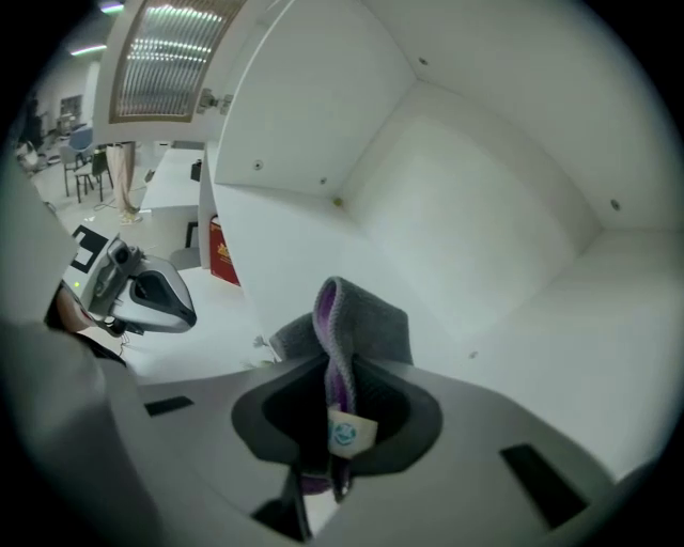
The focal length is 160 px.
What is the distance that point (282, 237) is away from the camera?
0.603 feet

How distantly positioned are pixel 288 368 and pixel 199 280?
71.6cm

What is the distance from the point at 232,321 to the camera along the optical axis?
52.4 cm

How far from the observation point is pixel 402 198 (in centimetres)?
25.7

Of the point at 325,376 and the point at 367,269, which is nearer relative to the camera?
the point at 325,376

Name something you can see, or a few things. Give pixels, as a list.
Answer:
- cloth (362, 318)
- shelf board (600, 321)

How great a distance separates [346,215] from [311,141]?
154mm

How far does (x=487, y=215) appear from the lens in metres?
0.181

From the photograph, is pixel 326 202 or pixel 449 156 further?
pixel 326 202

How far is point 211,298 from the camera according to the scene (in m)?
0.517

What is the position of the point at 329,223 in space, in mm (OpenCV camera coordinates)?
(-25, -83, 264)

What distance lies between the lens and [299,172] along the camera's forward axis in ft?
0.790

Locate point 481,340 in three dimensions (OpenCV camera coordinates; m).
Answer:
(0.223, 0.110, 0.204)

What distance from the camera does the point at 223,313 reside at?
0.518 metres

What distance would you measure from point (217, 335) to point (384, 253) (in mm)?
602

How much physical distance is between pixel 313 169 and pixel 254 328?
22.86 inches

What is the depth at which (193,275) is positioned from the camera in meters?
0.523

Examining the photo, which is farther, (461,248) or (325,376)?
(461,248)
